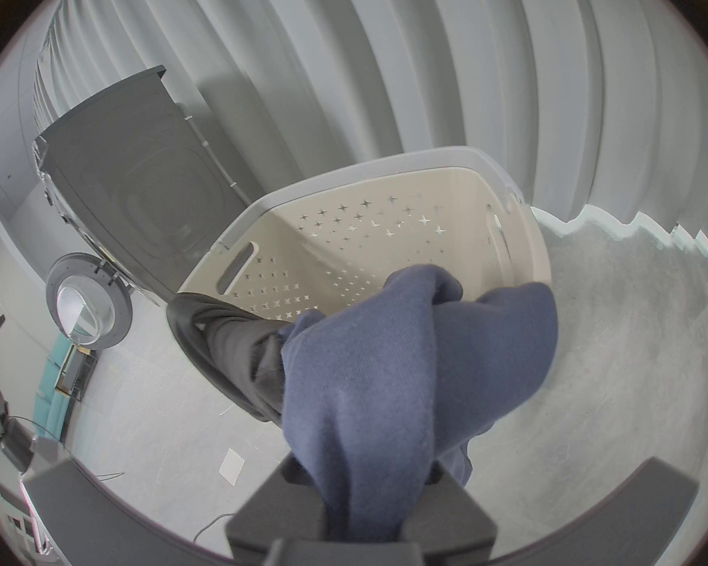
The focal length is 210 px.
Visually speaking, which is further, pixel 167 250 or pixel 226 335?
pixel 167 250

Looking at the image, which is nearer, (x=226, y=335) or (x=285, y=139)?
(x=226, y=335)

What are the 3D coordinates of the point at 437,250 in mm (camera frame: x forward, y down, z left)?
(333, -54, -136)

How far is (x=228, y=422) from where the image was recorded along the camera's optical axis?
46.6 centimetres

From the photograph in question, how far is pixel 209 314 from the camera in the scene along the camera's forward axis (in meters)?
0.188

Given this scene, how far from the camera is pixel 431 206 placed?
27.7cm

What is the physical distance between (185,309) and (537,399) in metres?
0.550

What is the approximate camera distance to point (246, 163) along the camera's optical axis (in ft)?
2.244

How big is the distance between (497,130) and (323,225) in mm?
496

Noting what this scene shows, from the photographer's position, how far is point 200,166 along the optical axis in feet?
1.555

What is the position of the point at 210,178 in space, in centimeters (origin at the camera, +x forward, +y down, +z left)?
(50.9, -30.7, 41.4)

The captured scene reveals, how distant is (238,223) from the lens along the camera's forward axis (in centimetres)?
33.2

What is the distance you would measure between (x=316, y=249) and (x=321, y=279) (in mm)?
81

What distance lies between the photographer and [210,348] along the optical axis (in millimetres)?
178

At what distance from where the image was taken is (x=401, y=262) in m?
0.372

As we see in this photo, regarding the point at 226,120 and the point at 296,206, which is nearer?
the point at 296,206

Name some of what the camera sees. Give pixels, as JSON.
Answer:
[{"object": "blue garment", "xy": [404, 365]}]

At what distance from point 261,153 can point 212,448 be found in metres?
0.961
